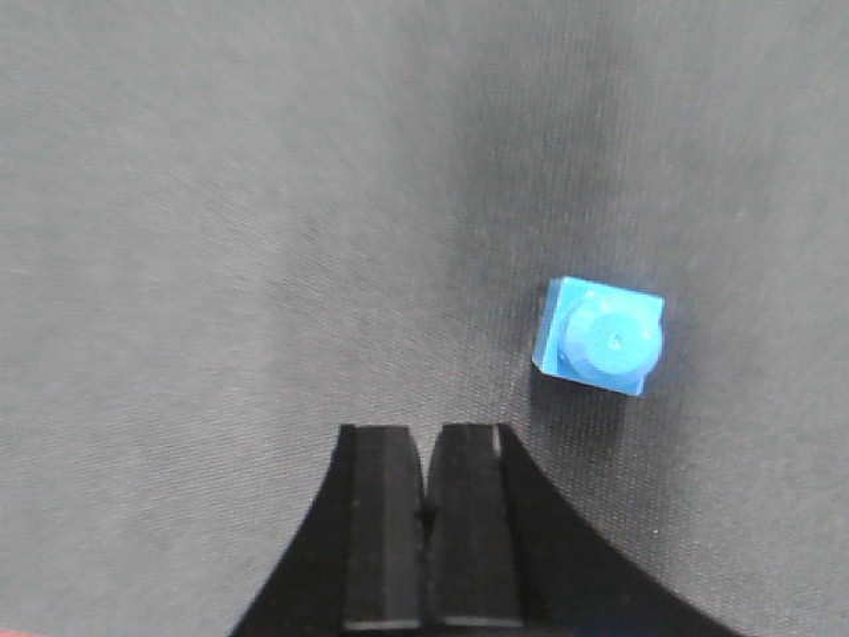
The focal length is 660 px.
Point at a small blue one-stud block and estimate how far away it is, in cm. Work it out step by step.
Pixel: (600, 336)
Edge pixels: (589, 384), (613, 286)
Size in pixels = sqrt((613 - 589)**2 + (384 - 286)**2) = 101 px
True size ~ 3.1 cm
Distance = focal length * true size / size in pixels = 660 * 3.1 / 101 = 20.3 cm
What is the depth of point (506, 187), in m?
0.23
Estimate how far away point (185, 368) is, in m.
0.24
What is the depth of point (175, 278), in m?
0.24
